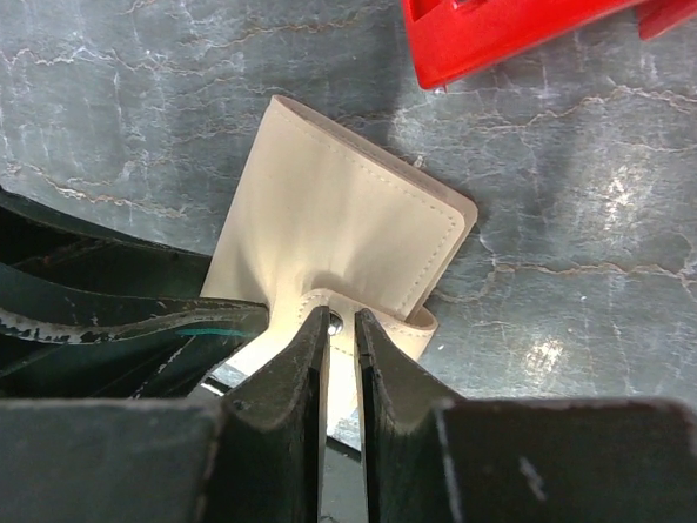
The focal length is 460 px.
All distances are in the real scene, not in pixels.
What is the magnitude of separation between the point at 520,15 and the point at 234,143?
0.122 metres

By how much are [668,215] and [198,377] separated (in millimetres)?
156

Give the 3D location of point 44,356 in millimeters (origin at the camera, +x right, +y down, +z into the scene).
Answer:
(-71, 22, 105)

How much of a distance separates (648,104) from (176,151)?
162 millimetres

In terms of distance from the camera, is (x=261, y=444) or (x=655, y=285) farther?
(x=655, y=285)

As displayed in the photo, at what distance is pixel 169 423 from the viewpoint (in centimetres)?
3.3

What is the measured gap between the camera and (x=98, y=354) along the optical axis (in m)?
0.120

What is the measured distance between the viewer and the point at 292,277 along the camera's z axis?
6.40 inches

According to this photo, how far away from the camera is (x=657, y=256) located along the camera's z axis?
0.438 feet

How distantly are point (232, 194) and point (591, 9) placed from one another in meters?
0.143

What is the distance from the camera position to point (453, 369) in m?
0.169

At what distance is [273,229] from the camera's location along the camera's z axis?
15.9cm

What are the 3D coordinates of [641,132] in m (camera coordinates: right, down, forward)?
(0.080, -0.036, 0.126)

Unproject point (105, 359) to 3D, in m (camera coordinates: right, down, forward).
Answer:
(-0.066, 0.026, 0.123)

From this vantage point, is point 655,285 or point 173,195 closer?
point 655,285

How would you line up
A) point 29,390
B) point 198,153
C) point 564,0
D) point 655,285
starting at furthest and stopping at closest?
point 198,153 → point 655,285 → point 29,390 → point 564,0

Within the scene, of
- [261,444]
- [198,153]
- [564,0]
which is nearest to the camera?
[261,444]

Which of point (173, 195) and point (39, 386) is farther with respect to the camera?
point (173, 195)

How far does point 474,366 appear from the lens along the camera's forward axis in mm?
166

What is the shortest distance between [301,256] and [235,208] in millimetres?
31

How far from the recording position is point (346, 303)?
155mm

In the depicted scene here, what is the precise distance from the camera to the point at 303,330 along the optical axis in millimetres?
122

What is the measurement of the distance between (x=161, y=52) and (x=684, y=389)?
21.5 centimetres
